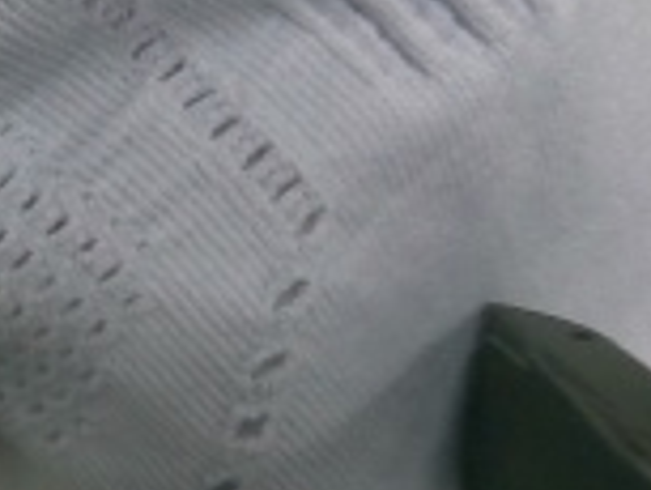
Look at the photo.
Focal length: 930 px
In the actual world, the knit @ column 244, row 172 is how far from the spot at column 551, row 138? No need to be exact.
Approx. 38 millimetres
What's the depth to the knit @ column 244, row 172? No need to be exact.
Approx. 79 millimetres
Depth estimate for the spot at column 393, row 406, please. No need to be exact.
Approx. 89 millimetres
how far away is the spot at column 185, row 112 from the camera in this shot
No need to be exact.
Approx. 78 millimetres
